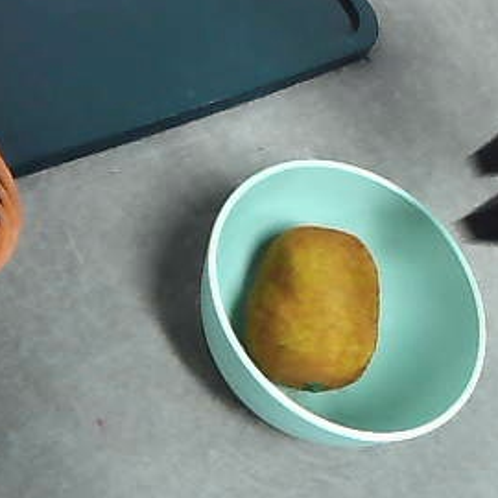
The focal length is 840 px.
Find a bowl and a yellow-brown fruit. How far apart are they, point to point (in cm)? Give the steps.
Bowl: pixel (428, 310), depth: about 37.2 cm
Yellow-brown fruit: pixel (310, 308), depth: about 32.7 cm
Difference across the image: about 5.2 cm
Depth difference = 37.2 - 32.7 = 4.5 cm
Total distance = sqrt(difference across the image^2 + depth difference^2) = sqrt(5.2^2 + 4.5^2) = 6.9 cm
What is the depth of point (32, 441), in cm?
30.0
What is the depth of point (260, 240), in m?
0.355
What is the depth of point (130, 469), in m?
0.313
